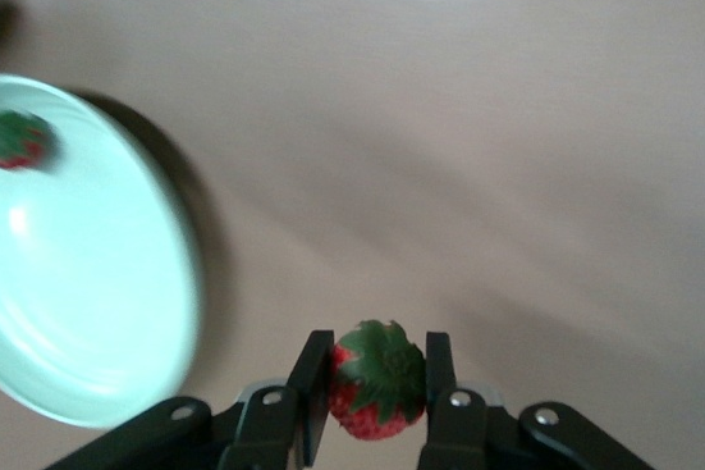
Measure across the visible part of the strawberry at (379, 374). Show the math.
True size ~ 3.2 cm
Endpoints: (376, 440), (382, 323)
Apparent size = sqrt((382 - 376)**2 + (440 - 323)**2) = 117 px
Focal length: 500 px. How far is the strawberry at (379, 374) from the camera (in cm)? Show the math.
Distance from the camera = focal length * true size / apparent size = 500 * 3.2 / 117 = 13.7 cm
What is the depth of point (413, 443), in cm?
25.2
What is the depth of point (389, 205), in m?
0.228
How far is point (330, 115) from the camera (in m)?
0.227
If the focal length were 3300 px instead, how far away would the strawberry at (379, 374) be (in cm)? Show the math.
Distance from the camera = focal length * true size / apparent size = 3300 * 3.2 / 117 = 90.3 cm
